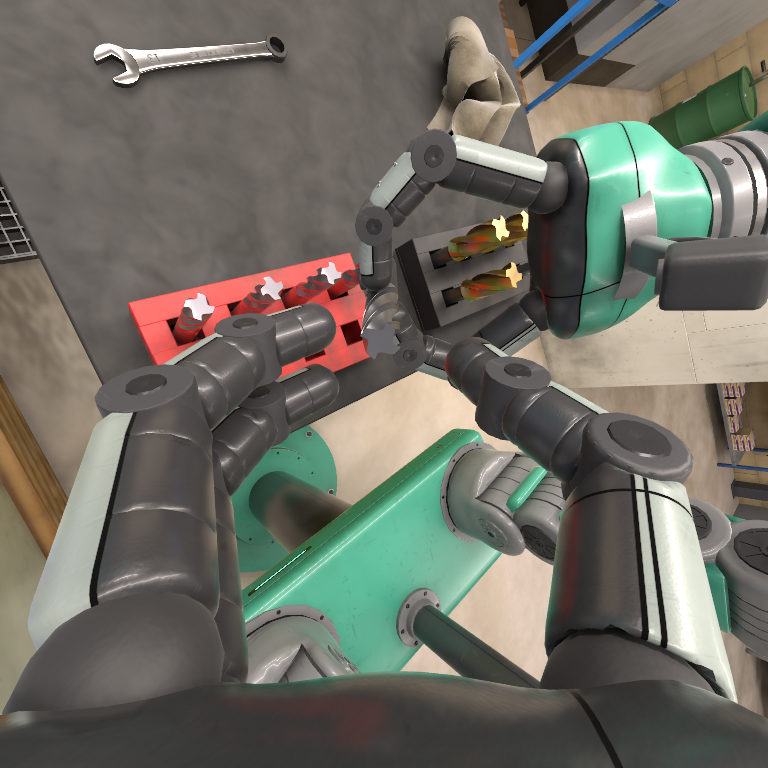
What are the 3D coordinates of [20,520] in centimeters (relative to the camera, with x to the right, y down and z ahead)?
(-79.5, 29.9, 80.3)

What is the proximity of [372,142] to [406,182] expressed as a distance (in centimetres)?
34.8

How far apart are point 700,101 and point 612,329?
262.4 centimetres

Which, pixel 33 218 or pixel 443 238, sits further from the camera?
pixel 443 238

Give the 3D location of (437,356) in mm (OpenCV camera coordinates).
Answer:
(29, -15, 199)

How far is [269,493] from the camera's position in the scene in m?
1.04

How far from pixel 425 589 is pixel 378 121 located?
2.239 ft

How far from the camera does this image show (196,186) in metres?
0.32

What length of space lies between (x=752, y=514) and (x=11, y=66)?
5.91 metres

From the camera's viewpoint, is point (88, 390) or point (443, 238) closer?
point (443, 238)

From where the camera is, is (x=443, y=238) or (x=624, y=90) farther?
(x=624, y=90)

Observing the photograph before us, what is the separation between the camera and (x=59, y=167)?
27.3 cm

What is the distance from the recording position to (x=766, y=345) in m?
1.49

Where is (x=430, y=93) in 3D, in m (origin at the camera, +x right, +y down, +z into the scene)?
(0.061, -0.380, 0.480)

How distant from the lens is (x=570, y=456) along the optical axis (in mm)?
84

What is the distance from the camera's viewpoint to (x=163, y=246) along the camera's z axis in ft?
1.01

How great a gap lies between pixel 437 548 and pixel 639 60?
368.8 centimetres

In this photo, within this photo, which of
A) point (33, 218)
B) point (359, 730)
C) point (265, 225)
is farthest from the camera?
point (265, 225)

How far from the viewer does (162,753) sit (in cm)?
2.7

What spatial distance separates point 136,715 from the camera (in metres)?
0.03

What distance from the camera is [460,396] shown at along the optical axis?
1.88m

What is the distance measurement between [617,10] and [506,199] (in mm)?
3005

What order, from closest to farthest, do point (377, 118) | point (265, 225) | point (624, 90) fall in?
point (265, 225)
point (377, 118)
point (624, 90)
